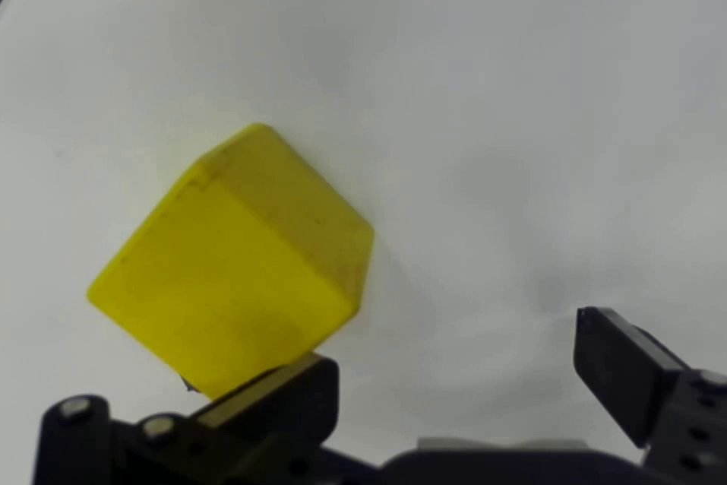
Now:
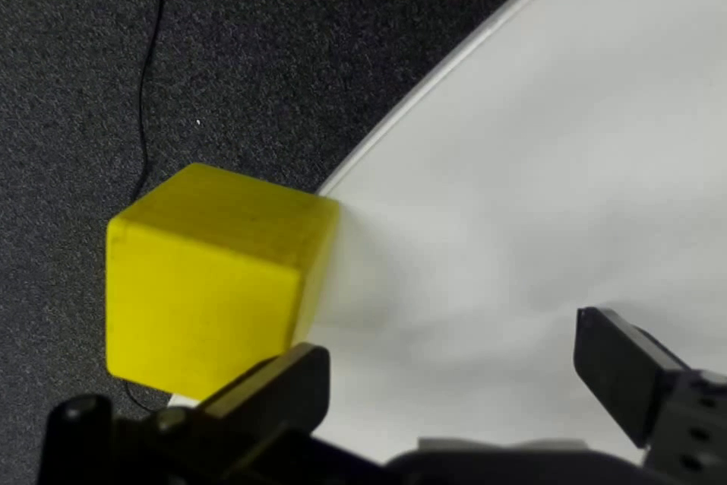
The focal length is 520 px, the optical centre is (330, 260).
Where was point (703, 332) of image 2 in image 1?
[446, 145]
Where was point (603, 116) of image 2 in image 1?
out of view
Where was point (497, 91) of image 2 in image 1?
out of view
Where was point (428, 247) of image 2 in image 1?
[162, 23]
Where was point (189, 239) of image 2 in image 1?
moved
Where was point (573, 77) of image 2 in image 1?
out of view
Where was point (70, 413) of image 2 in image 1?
on the gripper
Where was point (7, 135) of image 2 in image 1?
out of view
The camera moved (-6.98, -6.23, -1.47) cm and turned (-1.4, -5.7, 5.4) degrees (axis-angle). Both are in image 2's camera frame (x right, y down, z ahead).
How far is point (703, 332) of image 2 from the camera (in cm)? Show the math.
Match in image 1: (446, 145)
Lens distortion: small
Without the rotation = (446, 145) rotated by (1.4, 5.7, -5.4) degrees = (490, 115)
Shift in y = 115 - 332 = -217 px
Pixels from centre = 115 - 260 = -145 px
Depth = (focal length × move down - pixels from centre × move ahead) / shift = (520 × (-6.23) - (-145) × (-1.47)) / (-217) = (-3239.6 - 213.15) / (-217) = -3452.75 / (-217) = 15.9 cm
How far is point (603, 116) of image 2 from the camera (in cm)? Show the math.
Match in image 1: out of view, so can't triangulate
Depth by eye ≈ 13.8 cm
